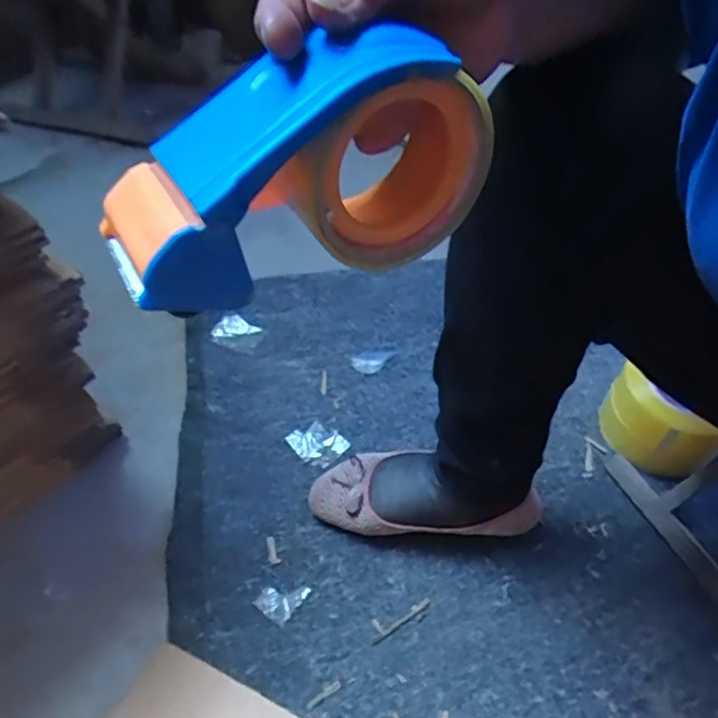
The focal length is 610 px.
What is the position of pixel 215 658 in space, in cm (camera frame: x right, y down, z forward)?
(-13.8, 28.8, 58.2)

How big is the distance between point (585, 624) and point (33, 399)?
58.4 centimetres

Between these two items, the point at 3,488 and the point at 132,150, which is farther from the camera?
the point at 132,150

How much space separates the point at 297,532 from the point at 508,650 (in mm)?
241

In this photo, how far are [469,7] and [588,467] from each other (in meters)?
0.58

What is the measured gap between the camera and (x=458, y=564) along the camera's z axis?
2.079 feet

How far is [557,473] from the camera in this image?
27.68 inches

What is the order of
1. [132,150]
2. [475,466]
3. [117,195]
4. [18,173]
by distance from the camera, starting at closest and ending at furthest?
[117,195] → [475,466] → [18,173] → [132,150]

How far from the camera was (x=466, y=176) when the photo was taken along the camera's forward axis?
27.5cm

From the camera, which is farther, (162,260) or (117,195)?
(117,195)

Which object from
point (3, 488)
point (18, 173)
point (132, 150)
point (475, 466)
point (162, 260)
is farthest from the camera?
point (132, 150)

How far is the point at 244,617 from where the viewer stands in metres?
0.60

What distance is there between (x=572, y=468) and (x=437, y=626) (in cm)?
24.6

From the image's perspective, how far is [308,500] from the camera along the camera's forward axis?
26.75 inches

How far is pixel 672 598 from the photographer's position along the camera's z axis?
0.61m

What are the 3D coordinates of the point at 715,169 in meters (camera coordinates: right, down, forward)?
(0.167, -0.089, 0.283)

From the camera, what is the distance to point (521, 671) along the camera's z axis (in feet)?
1.88

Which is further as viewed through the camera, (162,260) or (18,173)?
(18,173)

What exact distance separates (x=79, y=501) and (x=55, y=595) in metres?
0.10

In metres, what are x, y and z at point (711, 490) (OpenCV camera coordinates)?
(0.391, 0.146, 0.672)

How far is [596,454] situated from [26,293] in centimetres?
62.3

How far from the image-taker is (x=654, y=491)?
69.0 cm

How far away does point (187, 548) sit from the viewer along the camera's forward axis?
0.64 metres
